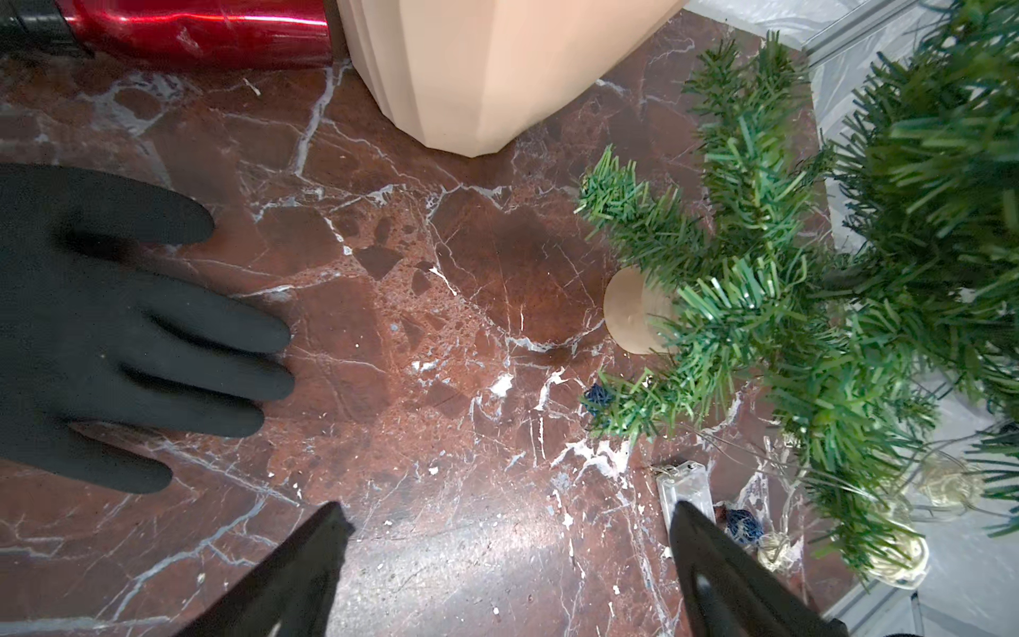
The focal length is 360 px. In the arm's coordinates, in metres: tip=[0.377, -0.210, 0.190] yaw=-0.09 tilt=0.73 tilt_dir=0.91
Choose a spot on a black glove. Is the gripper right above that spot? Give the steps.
Black glove: pixel (125, 346)
Spot straight below the gripper: (397, 424)
Gap right in the picture ~ -0.137 m
Gap up in the picture ~ 0.047 m
Picture right, in the arm's axes = (cos(yaw), sin(yaw)) = (cos(-0.09), sin(-0.09)) = (0.996, -0.090)
Picture up, in the arm's axes = (-sin(yaw), cos(yaw)) = (0.090, 0.996)
Move = gap right * picture right + gap up * picture up = -0.137 * (0.996, -0.090) + 0.047 * (0.090, 0.996) = (-0.132, 0.059) m
New position = tip + move = (0.377, -0.210) + (-0.132, 0.059) = (0.245, -0.151) m
Distance to move = sqrt((-0.132)**2 + 0.059**2) = 0.145 m
Lined up (within 0.02 m)? 0.145 >= 0.02, so no
